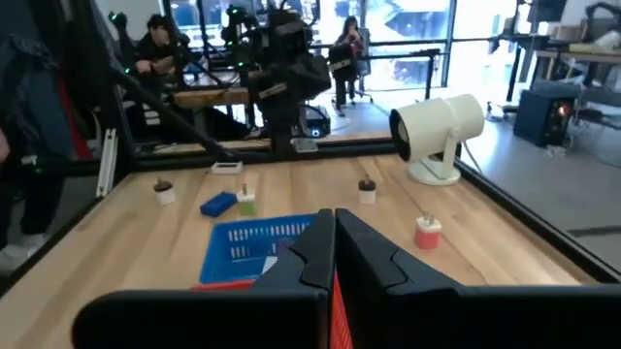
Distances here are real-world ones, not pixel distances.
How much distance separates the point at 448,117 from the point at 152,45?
1.707 metres

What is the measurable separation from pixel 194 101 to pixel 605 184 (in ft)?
9.569

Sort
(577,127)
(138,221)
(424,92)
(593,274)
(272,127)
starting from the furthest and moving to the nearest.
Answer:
(424,92) → (577,127) → (272,127) → (138,221) → (593,274)

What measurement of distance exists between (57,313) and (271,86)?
40.5cm

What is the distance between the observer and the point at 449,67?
13.466 feet

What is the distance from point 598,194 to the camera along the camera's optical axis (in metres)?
2.213

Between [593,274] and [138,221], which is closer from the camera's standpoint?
[593,274]

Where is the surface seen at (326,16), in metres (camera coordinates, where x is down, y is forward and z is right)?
(-1.919, 3.916, 0.216)

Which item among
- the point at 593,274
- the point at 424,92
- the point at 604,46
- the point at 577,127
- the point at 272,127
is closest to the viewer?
the point at 593,274

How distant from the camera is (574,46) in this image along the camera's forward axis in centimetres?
287.9

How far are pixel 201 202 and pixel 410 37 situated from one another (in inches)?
162.90

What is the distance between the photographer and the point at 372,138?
83.3cm

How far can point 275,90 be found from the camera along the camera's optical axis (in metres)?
0.507

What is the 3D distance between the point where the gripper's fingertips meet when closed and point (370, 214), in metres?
0.437

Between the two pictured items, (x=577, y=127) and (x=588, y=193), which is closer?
(x=588, y=193)

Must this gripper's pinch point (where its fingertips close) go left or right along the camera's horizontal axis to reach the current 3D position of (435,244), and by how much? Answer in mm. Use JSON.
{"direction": "right", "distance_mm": 167}

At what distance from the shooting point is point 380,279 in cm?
6.1

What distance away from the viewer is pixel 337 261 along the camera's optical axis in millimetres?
93

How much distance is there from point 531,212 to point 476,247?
0.131 meters

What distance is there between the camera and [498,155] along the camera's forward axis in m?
2.866

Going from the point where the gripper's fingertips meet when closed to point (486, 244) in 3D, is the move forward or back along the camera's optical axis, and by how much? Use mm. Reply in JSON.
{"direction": "forward", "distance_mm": 340}

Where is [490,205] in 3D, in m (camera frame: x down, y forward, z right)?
(0.059, 0.543, 0.314)

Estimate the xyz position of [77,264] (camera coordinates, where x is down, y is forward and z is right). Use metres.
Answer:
(0.131, 0.440, -0.326)

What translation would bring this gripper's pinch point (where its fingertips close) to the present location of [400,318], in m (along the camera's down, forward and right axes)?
(0.005, -0.058, 0.004)

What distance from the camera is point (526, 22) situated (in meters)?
3.251

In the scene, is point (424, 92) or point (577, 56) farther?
point (424, 92)

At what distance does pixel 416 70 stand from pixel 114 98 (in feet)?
13.447
